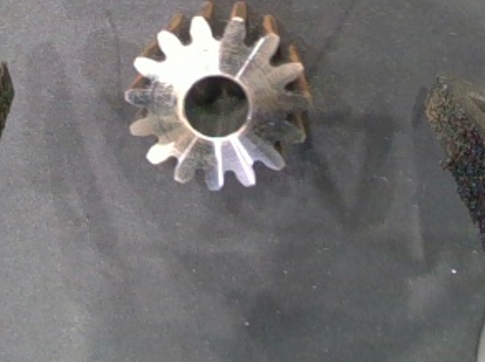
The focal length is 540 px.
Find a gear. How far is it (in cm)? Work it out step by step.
Position in the image: (217, 103)
Endpoints: (155, 135), (297, 51)
Span in the image = √((297 - 155)² + (135 - 51)²) = 165 px
Real span ≈ 3.9 cm
Distance = focal length · real span / span in the image = 540 · 3.9 / 165 = 12.8 cm
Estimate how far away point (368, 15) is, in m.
0.137
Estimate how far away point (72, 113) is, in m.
0.156
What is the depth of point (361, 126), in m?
0.146
